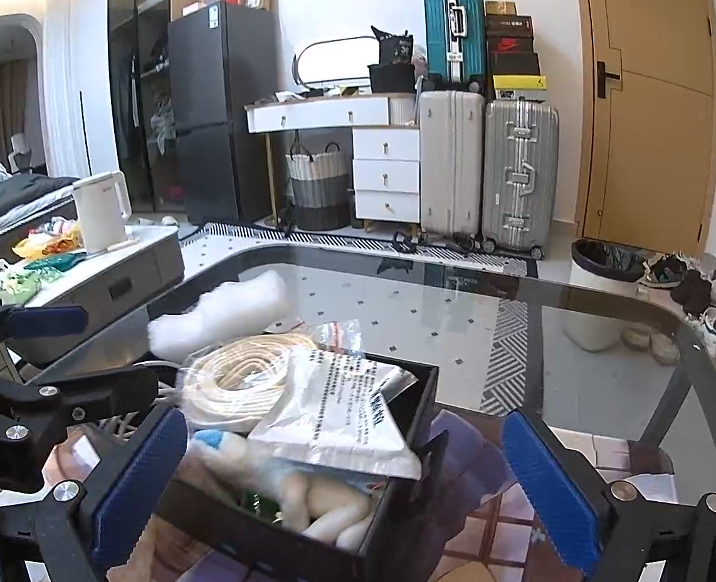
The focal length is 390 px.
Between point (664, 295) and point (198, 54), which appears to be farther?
point (198, 54)

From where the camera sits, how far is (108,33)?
202.6cm

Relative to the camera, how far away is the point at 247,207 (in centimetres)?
225.8

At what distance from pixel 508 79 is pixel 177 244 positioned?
1.56 metres

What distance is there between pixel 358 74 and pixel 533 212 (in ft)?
4.13

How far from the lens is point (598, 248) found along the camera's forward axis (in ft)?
3.54

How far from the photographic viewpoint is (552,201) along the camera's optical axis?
61.87 inches

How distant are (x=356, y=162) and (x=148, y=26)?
191.0 cm

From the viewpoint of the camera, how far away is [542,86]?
4.751ft

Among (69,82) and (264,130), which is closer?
(264,130)

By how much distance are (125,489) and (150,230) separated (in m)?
1.22

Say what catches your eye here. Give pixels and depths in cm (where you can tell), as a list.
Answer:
- black box [301,558]: 12.3 cm
- white kettle [97,214]: 91.6 cm
- door [647,76]
- bagged white cord coil [245,377]
- white foam block [226,322]: 20.8 cm
- white printed pouch [340,421]: 15.6 cm

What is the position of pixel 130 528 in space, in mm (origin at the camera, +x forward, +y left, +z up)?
(61, 49, -51)

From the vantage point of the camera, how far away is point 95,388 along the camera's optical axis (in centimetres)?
11.3

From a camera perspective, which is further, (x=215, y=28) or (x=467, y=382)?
(x=215, y=28)

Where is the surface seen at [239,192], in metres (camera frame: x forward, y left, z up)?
(2.173, 0.701, 0.589)

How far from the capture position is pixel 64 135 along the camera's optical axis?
244.6cm

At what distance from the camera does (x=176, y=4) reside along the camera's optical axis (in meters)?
1.79
